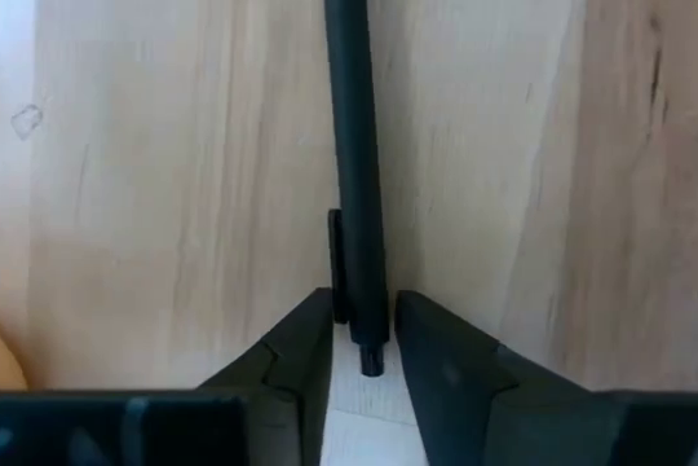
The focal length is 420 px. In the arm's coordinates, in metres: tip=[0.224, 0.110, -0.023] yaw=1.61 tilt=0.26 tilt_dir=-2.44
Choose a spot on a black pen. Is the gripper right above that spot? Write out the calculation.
Black pen: at (353, 154)
Going straight down, the gripper lands at: (373, 309)
Offset right in the image ≈ -0.004 m
Offset up in the image ≈ 0.038 m
Image right, in the arm's axes = (cos(yaw), sin(yaw)) = (cos(1.61), sin(1.61)) = (-0.039, 0.999)
Image up, in the arm's axes = (-sin(yaw), cos(yaw)) = (-0.999, -0.039)
Move = offset right × image right + offset up × image up = -0.004 × (-0.039, 0.999) + 0.038 × (-0.999, -0.039) = (-0.038, -0.005) m
Target = tip + move = (0.224, 0.110) + (-0.038, -0.005) = (0.186, 0.105) m
Distance to move = √((-0.038)² + (-0.005)²) = 0.038 m
Lined up (within 0.02 m)? 0.038 ≥ 0.02, so no
